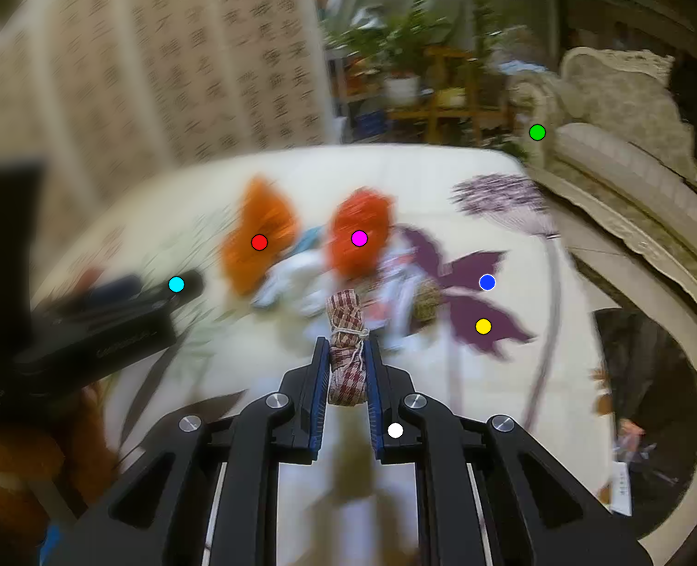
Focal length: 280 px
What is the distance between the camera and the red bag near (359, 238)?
17cm
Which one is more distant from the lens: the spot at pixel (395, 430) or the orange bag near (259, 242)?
the orange bag near (259, 242)
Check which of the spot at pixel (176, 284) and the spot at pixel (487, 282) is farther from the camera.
the spot at pixel (487, 282)
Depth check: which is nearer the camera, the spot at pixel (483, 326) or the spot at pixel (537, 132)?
the spot at pixel (483, 326)
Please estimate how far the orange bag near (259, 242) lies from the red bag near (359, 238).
8cm
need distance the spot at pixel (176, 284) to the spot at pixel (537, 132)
163cm
